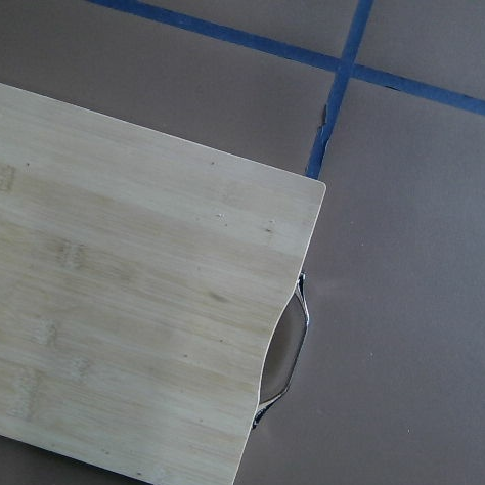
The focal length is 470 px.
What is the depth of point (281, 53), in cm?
34.5
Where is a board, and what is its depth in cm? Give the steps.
Position in the image: (97, 266)
Opposite edges: (10, 437), (110, 116)
Size in pixels = √((110 − 10)² + (437 − 116)²) = 336 px
True size ≈ 24.3 cm
Distance from the camera = focal length × true size ÷ size in pixels = 470 × 24.3 ÷ 336 = 34.0 cm
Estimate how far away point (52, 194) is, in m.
0.340
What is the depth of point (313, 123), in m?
0.345
